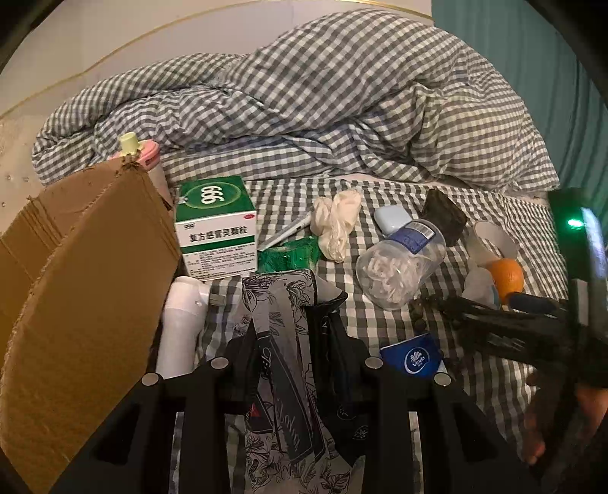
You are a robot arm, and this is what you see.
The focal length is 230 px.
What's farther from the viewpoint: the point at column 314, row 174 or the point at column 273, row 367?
The point at column 314, row 174.
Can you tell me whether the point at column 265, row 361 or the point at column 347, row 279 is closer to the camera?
The point at column 265, row 361.
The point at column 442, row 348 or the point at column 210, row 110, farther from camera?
The point at column 210, row 110.
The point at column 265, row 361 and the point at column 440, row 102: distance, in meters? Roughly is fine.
About 0.42 meters.
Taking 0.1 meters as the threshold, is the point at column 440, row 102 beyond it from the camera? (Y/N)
Y.
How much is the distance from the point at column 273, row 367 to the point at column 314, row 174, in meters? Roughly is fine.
About 0.36 meters.
